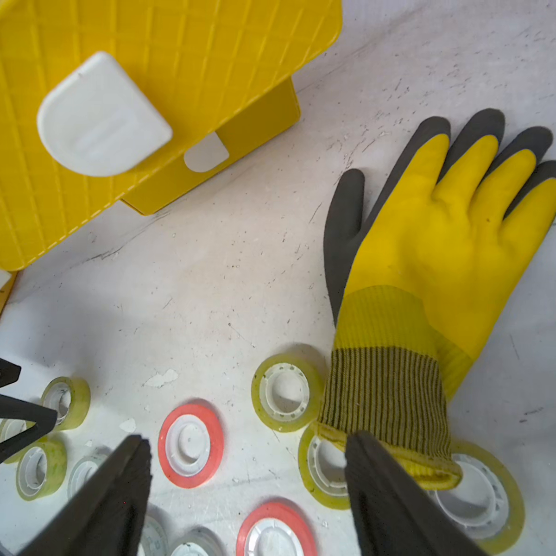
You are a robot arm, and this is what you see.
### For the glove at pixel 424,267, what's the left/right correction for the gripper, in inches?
4 inches right

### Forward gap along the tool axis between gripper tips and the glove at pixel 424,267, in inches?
roughly 4 inches

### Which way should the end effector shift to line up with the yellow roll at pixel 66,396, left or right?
left

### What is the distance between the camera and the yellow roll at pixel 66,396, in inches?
roughly 12 inches

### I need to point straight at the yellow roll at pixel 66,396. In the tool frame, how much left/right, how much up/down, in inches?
7 inches left and 6 inches down

